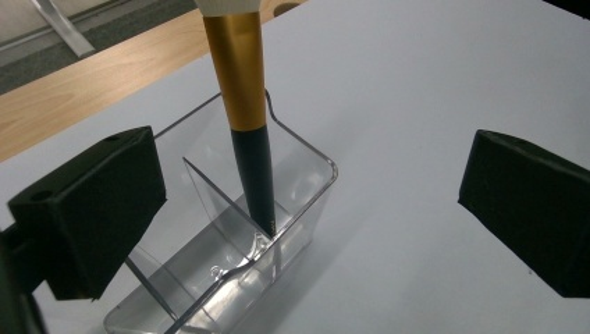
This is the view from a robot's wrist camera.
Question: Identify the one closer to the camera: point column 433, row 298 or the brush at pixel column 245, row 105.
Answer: brush at pixel column 245, row 105

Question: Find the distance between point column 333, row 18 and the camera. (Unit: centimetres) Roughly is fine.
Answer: 34

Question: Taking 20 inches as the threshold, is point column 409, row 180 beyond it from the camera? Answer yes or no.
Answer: no

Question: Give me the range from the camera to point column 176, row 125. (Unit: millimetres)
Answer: 123

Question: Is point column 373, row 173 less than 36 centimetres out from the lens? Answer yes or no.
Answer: yes

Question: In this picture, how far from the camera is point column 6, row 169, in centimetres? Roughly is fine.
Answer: 22

